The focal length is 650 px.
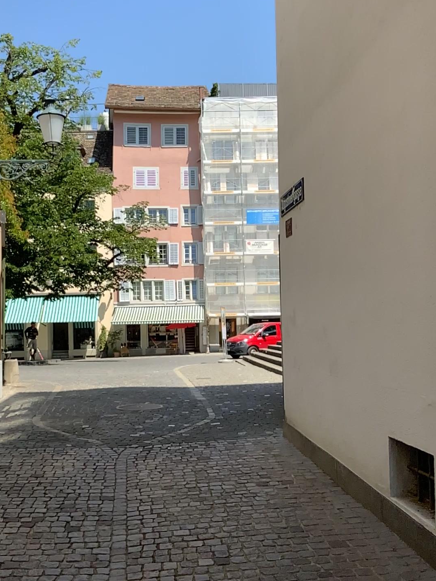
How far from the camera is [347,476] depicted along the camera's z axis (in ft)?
16.2

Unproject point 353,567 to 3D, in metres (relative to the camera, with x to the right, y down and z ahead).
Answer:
(0.72, 1.48, 3.48)

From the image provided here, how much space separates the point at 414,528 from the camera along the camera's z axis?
3.80m

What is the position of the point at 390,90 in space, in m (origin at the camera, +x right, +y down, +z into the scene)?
(1.02, -1.18, 3.97)

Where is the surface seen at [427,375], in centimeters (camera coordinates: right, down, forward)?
(112, 46, 355)

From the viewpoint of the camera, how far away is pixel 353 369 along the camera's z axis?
4722mm

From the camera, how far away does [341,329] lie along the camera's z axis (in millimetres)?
5007

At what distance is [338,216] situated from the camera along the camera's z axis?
16.5ft

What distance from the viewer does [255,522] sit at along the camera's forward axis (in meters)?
4.25

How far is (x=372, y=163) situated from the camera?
431 cm

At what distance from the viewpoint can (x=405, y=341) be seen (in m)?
3.84

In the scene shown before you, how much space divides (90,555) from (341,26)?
3.97 meters

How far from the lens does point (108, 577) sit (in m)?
3.45
